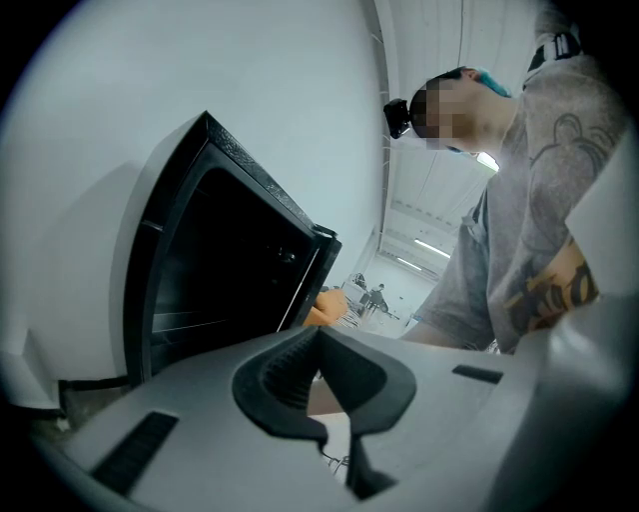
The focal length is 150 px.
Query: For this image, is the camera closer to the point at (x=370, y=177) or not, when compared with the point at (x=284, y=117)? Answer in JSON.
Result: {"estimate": false}
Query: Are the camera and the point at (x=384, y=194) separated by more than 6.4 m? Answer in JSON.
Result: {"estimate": false}
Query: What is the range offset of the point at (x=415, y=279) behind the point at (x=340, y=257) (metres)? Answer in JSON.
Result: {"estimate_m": 2.80}
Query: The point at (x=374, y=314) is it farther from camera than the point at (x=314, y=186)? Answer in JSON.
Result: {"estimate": true}
